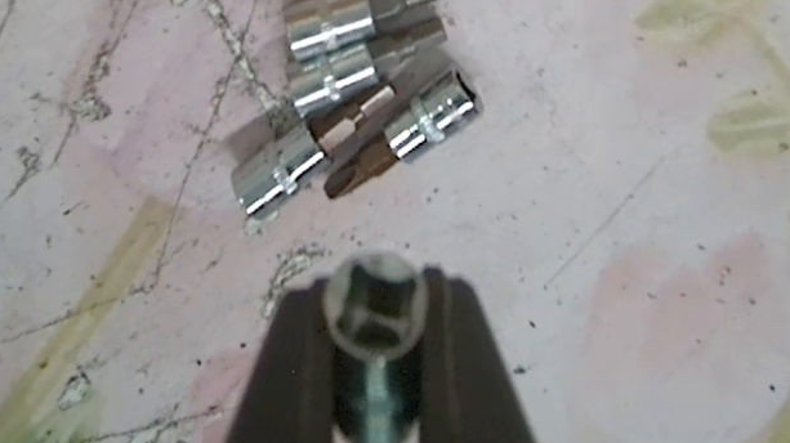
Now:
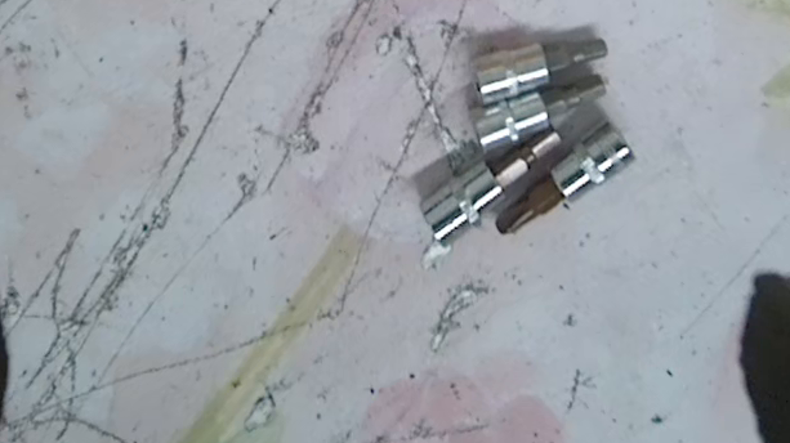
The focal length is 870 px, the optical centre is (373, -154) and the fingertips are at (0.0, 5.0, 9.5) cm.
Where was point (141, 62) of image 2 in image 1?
out of view
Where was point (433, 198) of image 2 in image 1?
[250, 163]
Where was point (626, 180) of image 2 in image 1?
[478, 130]
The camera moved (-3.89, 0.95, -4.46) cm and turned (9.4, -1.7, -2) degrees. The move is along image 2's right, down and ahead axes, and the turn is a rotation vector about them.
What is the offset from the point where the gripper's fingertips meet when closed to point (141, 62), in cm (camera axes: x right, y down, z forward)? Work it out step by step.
Match in image 1: out of view, so can't triangulate
Estimated depth ≈ 21.6 cm
Right of the camera ≈ -5.8 cm
Down from the camera ≈ 5.0 cm
From the fingertips = (right, down, depth) - fingertips = (-5.8, 5.0, 21.6) - (0.0, 5.0, 9.5) = (-5.8, 0.0, 12.1) cm
Between the fingers? no
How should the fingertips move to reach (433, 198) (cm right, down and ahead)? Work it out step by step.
Match in image 1: (250, 163)
Lens distortion: small
Without the rotation = (250, 163) rotated by (-9.4, 1.7, 2) degrees = (253, 330)
Parallax in x = 253 - 433 = -180 px
Pixels from centre = 253 - 373 = -120 px
Depth = (focal length * move right - pixels from centre * move ahead) / parallax = (870 * (-3.89) - (-120) * (-4.46)) / (-180) = (-3384.3 - 535.2) / (-180) = -3919.5 / (-180) = 21.8 cm
Right of the camera ≈ 1.5 cm
Down from the camera ≈ 8.3 cm
From the fingertips = (right, down, depth) - fingertips = (1.5, 8.3, 21.8) - (0.0, 5.0, 9.5) = (1.5, 3.3, 12.3) cm
Between the fingers? no
